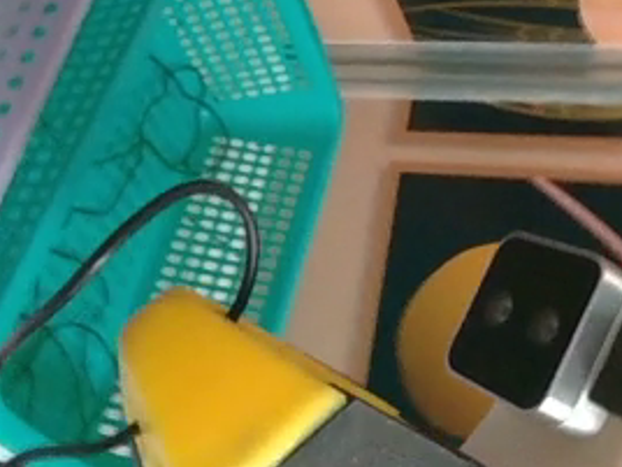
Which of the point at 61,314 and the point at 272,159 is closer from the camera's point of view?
the point at 61,314

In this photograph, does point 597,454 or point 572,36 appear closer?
point 597,454

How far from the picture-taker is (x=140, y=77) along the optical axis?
64.2 centimetres

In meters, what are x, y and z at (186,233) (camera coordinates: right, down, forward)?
(-0.088, -0.001, 0.684)

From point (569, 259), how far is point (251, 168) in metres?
0.50

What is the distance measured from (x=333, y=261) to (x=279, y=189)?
0.18 metres

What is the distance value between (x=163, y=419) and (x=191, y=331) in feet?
0.06

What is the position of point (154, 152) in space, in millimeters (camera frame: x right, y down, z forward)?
(-109, -58, 664)

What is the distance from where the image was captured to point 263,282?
0.66m

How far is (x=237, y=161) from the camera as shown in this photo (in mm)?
712

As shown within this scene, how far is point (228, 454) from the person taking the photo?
16.4 cm

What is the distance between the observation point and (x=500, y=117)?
857 millimetres

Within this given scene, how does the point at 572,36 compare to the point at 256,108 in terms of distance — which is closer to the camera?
the point at 256,108

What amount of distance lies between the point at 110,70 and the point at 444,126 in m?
0.48

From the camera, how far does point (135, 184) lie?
0.65 meters

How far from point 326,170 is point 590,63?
0.948ft

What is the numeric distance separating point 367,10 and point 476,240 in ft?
0.77

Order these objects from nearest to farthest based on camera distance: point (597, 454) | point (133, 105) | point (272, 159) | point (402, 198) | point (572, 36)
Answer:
1. point (597, 454)
2. point (133, 105)
3. point (272, 159)
4. point (572, 36)
5. point (402, 198)

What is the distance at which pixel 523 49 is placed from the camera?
0.83 m

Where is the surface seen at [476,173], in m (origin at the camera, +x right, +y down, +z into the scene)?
(0.156, -0.057, 0.847)

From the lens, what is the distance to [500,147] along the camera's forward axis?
2.778 feet

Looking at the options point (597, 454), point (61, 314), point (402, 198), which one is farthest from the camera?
point (402, 198)

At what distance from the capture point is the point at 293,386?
0.17 metres
